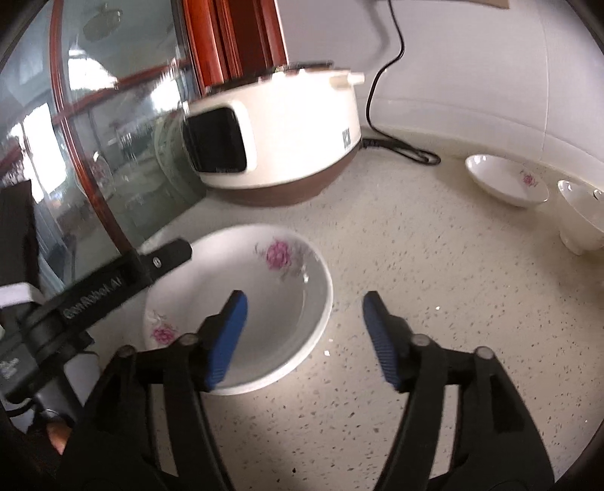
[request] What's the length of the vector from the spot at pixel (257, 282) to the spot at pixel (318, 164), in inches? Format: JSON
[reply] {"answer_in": 6.1}
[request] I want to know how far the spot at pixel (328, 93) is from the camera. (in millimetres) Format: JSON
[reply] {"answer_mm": 239}
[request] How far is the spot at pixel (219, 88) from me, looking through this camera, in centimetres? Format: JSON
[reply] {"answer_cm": 21.4}
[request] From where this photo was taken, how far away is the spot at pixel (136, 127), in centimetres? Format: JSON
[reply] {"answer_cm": 33.7}
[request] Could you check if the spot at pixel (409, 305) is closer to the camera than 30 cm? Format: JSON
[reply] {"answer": true}
